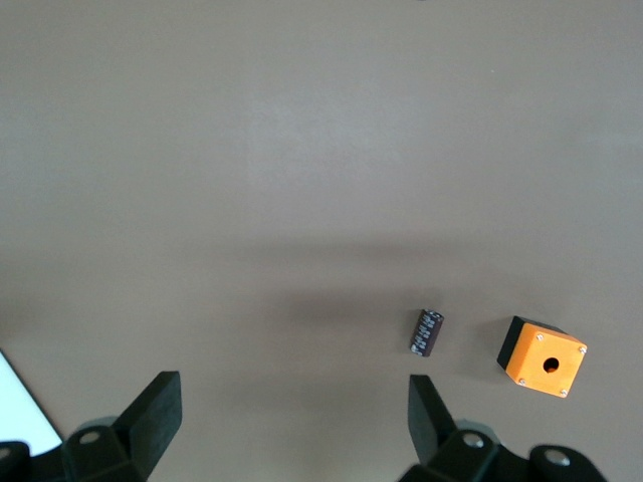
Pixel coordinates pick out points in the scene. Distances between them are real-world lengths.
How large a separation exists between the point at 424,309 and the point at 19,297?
1.976ft

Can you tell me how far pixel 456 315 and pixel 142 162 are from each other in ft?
1.636

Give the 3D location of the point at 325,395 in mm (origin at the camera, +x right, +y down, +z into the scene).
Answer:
(2, 232, 589)

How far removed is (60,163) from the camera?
1.786 feet

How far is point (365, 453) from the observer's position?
60.3 centimetres

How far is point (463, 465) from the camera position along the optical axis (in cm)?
9.5

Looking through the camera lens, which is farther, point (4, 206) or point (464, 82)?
point (4, 206)

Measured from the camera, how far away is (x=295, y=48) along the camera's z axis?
51.3 cm

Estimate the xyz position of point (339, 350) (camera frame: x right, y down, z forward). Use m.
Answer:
(0.023, 0.161, 0.577)

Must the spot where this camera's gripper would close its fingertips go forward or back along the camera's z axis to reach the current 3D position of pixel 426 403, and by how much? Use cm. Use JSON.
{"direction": "back", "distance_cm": 3.9}

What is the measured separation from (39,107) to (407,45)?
1.672 ft

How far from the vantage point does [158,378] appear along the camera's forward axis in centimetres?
14.4

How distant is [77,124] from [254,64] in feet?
0.854

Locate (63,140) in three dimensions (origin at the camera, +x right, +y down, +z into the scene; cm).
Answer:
(-36.4, -14.4, 53.9)

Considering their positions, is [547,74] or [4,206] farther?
[4,206]

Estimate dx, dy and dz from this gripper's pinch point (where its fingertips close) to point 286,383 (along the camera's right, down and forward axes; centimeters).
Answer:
(-4.5, 15.3, 42.4)

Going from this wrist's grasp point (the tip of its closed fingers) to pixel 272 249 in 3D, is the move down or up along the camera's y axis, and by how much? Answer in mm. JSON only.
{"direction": "up", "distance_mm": 50}

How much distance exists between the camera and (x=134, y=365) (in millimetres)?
590

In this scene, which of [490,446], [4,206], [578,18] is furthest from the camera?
[4,206]

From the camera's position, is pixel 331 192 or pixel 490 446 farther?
pixel 331 192

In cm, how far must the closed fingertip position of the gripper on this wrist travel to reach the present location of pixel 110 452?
7.6

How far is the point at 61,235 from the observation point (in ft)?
1.839

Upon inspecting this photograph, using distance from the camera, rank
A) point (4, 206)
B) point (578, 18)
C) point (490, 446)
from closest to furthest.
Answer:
point (490, 446) → point (578, 18) → point (4, 206)

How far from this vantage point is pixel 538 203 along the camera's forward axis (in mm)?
537

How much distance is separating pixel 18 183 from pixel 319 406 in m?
0.547

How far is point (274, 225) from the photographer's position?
0.551 meters

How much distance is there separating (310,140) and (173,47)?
8.69 inches
